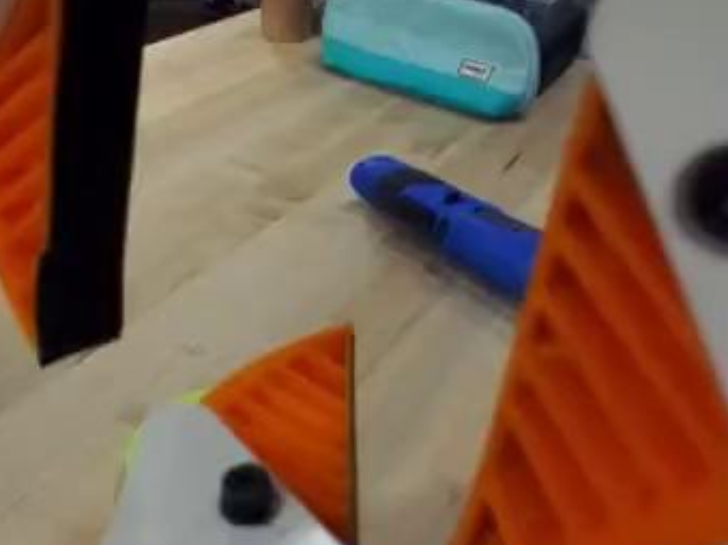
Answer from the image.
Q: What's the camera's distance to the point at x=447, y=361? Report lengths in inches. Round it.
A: 18 in
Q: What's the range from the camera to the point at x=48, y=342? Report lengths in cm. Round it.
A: 18 cm
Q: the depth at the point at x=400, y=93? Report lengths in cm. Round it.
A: 80 cm
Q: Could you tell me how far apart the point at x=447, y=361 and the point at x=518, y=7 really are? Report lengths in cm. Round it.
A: 50 cm
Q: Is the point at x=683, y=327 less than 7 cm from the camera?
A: no
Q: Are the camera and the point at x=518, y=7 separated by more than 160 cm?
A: no
